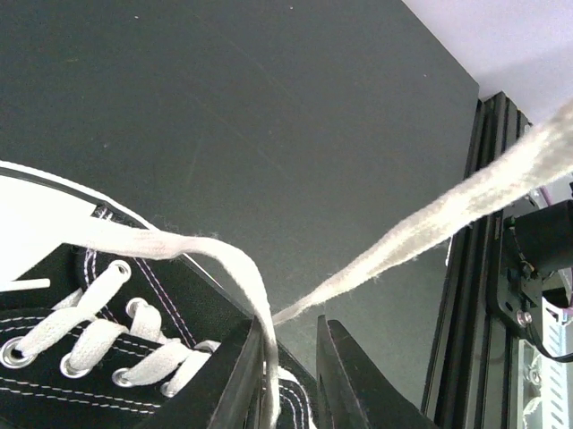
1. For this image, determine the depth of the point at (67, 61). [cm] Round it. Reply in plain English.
19 cm, roughly.
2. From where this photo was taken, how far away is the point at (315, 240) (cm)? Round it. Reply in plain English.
24 cm or so.
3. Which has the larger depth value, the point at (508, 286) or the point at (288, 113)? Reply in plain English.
The point at (508, 286) is the farther one.
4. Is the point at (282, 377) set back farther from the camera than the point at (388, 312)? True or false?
False
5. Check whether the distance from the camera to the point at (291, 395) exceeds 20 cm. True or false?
False
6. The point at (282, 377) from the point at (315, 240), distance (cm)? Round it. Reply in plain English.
~12 cm
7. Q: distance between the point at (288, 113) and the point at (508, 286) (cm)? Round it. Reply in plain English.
Around 26 cm, point to point.
